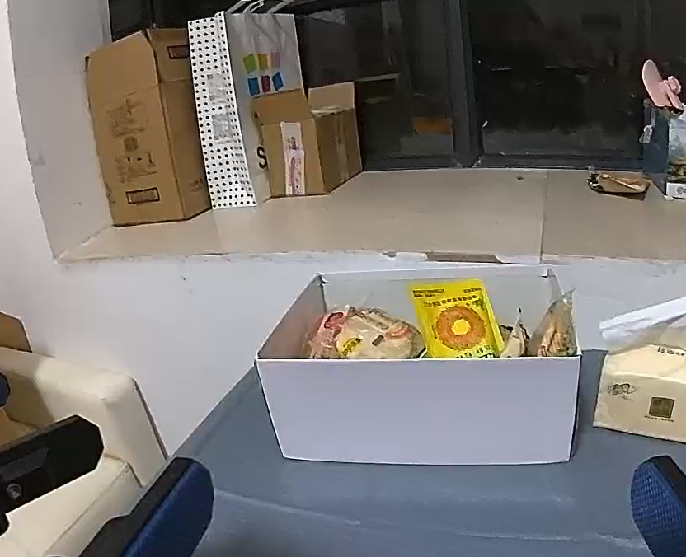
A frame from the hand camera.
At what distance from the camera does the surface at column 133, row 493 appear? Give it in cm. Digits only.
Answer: 93.1
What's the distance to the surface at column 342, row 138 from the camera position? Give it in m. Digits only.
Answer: 1.072
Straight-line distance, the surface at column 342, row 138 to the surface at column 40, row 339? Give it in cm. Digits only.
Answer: 86.9
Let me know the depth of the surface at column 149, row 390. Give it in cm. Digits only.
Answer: 96.7
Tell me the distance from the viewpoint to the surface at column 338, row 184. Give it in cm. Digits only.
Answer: 106.1
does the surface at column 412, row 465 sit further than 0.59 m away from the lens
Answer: no
